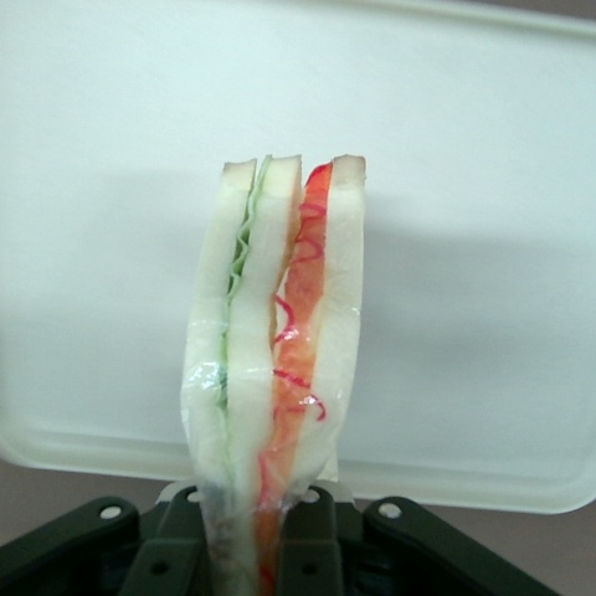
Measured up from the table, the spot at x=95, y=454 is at 0.0 inches.
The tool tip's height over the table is 4.5 inches.
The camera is 10.0 inches above the table.
